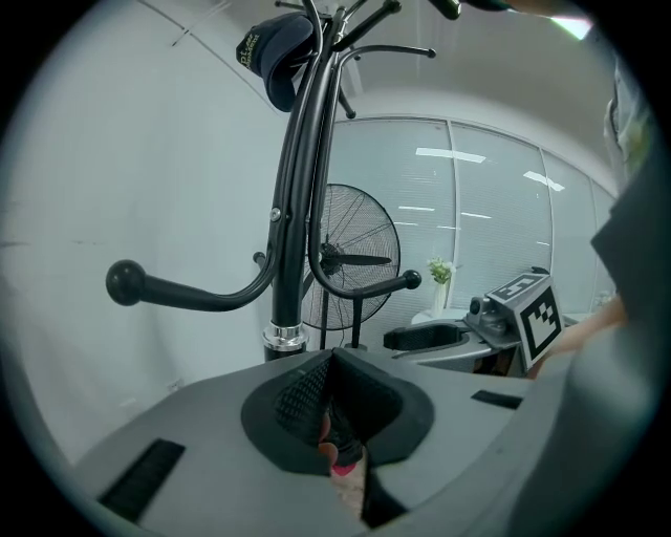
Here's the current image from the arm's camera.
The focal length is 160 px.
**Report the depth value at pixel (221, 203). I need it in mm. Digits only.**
743

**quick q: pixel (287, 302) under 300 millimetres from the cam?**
Yes

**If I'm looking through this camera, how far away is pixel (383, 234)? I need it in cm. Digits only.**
71.5

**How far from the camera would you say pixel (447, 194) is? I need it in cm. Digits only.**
105.3

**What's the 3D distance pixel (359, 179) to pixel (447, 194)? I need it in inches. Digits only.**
29.3

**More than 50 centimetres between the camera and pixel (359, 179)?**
Yes

